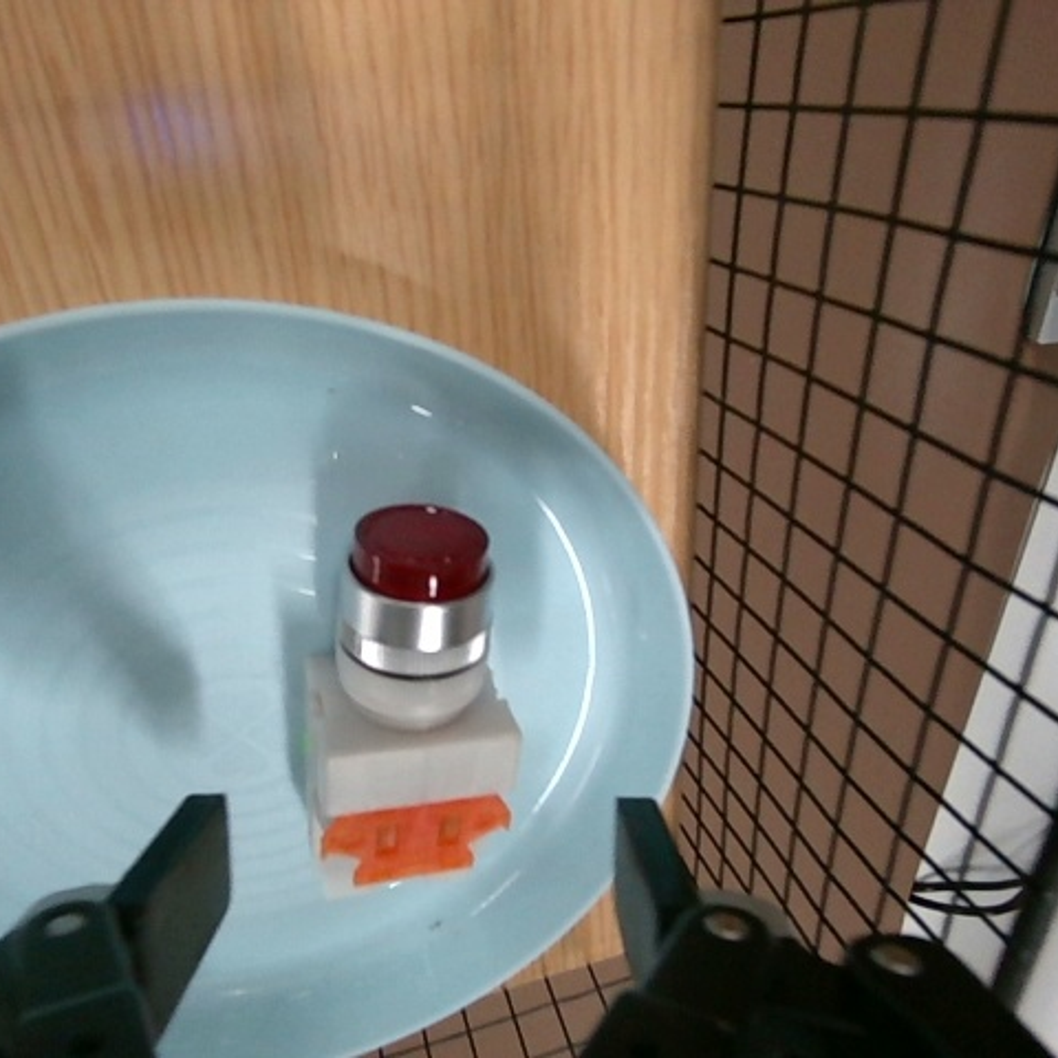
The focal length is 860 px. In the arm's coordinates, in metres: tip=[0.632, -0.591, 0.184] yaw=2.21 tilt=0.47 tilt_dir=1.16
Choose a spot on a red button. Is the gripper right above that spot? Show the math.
Red button: at (419, 552)
Where the gripper would land: (420, 861)
Error right in the image ≈ 0.006 m
Error up in the image ≈ 0.064 m
Image right, in the arm's axes = (cos(yaw), sin(yaw)) = (cos(2.21), sin(2.21)) = (-0.597, 0.803)
Image up, in the arm's axes = (-sin(yaw), cos(yaw)) = (-0.803, -0.597)
Move = error right × image right + error up × image up = 0.006 × (-0.597, 0.803) + 0.064 × (-0.803, -0.597) = (-0.055, -0.033) m
Goal = tip + move = (0.632, -0.591) + (-0.055, -0.033) = (0.577, -0.624) m
Length of the move = √((-0.055)² + (-0.033)²) = 0.064 m
Lined up (within 0.02 m)? 0.064 ≥ 0.02, so no
